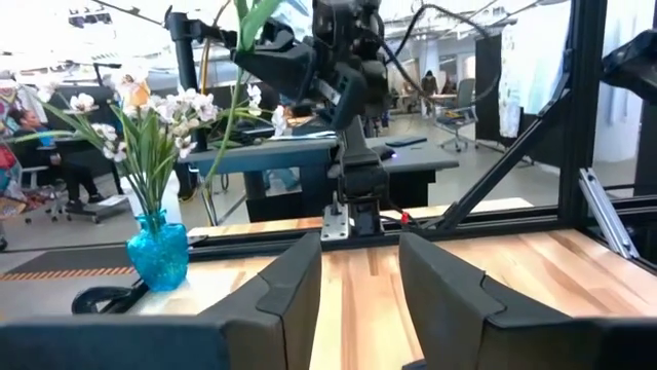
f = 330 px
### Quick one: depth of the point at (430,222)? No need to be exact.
23 inches.

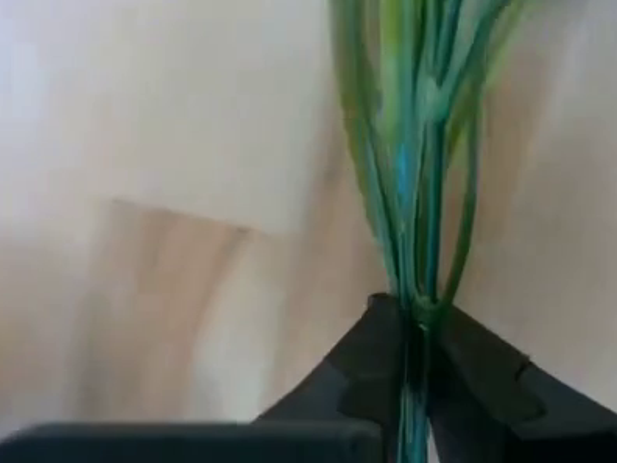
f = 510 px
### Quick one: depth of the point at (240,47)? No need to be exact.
4 inches.

